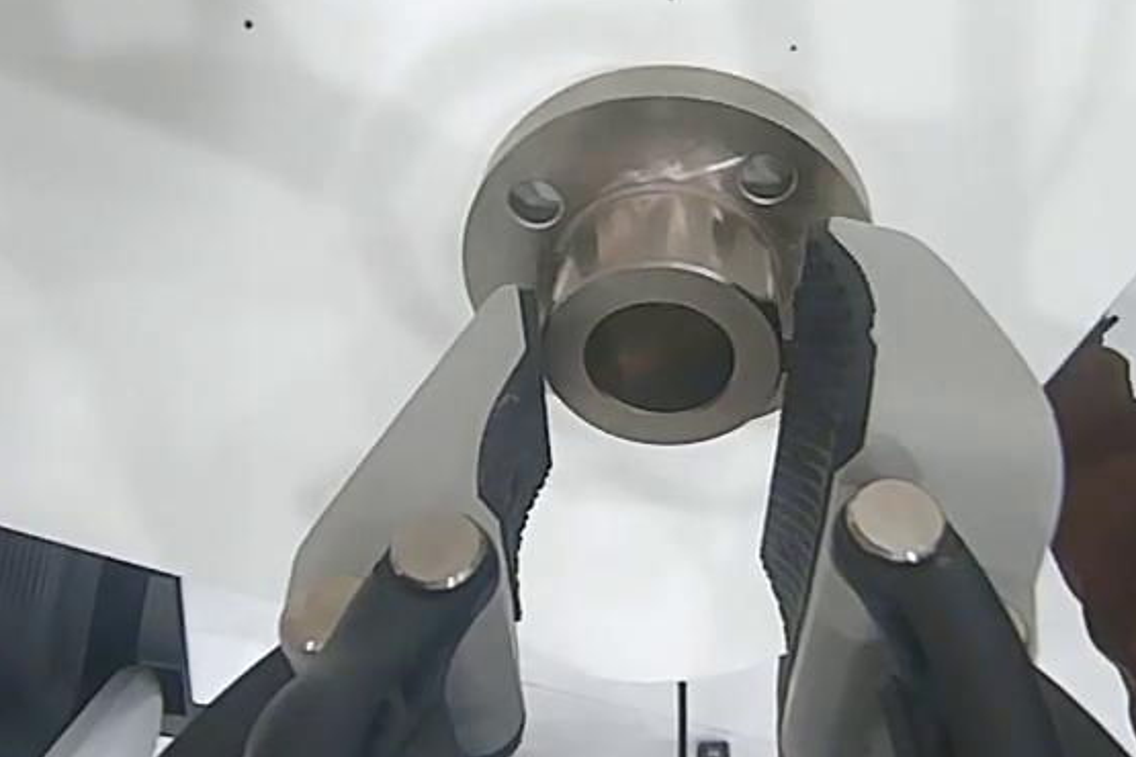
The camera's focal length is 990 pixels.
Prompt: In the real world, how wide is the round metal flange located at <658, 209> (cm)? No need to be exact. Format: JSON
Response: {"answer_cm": 4}

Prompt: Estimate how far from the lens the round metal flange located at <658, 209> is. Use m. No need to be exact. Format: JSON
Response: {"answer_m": 0.12}

